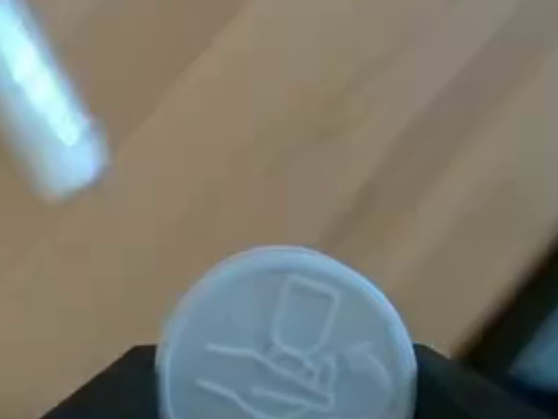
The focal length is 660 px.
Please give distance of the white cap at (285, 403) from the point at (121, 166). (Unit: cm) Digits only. 20.6
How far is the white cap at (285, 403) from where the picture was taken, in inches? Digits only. 3.8
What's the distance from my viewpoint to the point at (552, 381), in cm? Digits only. 35.5
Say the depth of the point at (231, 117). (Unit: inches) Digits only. 11.8
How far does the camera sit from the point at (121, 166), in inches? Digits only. 11.2
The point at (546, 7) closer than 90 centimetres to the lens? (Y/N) Y
